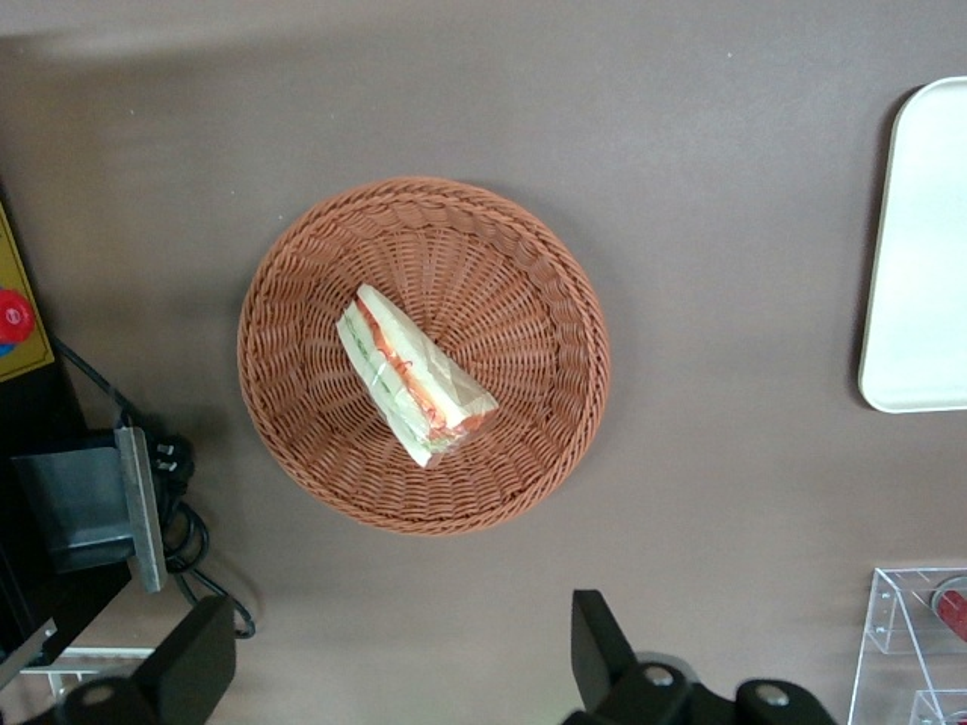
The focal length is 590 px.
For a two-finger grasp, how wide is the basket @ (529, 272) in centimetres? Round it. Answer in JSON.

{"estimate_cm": 29}

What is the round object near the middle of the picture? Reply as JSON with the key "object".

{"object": "wicker basket"}

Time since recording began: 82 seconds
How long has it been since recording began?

It has been 82 seconds since recording began.

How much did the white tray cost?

I can't tell the white tray's price from a photo.

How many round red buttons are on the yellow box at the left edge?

One red button

